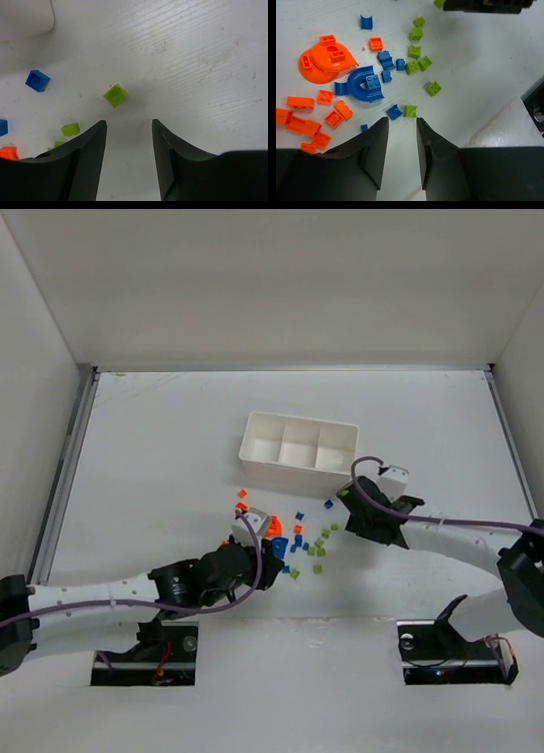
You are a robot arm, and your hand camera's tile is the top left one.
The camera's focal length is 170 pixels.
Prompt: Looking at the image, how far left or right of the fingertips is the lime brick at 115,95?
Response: Left by 0.5 inches.

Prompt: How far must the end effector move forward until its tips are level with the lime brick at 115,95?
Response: Approximately 1.0 inches.

